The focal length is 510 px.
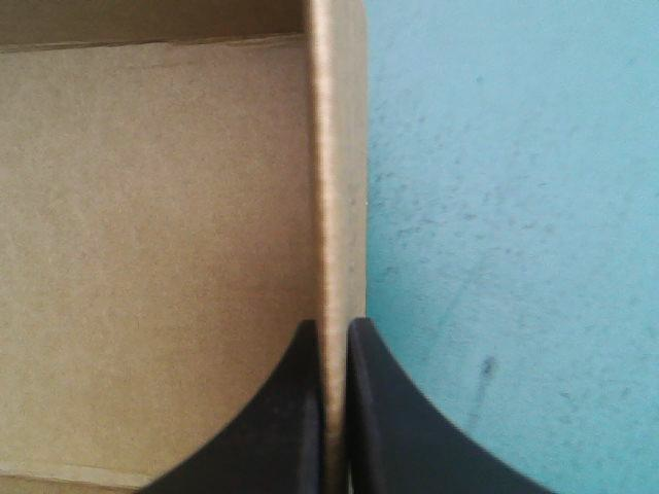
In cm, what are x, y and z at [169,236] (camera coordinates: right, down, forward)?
(-6.0, 0.5, 19.4)

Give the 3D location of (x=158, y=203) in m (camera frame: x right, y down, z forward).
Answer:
(-0.065, -0.008, 0.193)

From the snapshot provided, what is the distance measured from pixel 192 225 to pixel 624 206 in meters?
0.21

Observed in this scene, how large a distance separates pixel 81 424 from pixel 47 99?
0.13 meters

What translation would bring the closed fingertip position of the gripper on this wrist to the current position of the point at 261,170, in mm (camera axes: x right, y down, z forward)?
(-26, -51, 63)

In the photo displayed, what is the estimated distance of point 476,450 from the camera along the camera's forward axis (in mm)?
70

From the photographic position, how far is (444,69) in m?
0.27

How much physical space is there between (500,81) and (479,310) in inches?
4.64

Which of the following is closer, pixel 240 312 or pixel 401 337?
pixel 240 312

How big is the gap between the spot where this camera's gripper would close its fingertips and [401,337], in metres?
0.15

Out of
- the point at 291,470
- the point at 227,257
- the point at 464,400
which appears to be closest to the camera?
the point at 291,470

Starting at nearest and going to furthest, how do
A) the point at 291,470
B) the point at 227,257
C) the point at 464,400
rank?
the point at 291,470 → the point at 227,257 → the point at 464,400

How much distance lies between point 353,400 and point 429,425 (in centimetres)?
1.9

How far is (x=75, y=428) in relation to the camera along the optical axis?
8.27 inches

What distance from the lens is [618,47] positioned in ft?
0.85

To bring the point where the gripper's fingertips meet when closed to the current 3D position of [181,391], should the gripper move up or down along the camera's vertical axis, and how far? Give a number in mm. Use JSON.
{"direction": "down", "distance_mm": 34}

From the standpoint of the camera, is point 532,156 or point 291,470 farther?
point 532,156

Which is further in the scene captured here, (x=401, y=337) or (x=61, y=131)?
(x=401, y=337)

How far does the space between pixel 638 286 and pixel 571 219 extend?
46mm

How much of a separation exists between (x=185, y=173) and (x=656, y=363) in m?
0.24

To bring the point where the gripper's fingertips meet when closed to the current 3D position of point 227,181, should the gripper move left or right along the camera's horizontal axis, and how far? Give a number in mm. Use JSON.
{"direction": "left", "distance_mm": 39}

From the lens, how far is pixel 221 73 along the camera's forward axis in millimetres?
184

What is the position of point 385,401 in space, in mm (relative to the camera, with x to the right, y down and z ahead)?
(9, 29, 83)

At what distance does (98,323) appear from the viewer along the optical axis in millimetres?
203

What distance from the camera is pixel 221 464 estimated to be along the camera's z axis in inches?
2.58

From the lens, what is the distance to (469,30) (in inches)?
10.39

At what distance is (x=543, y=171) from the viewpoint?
0.857 feet
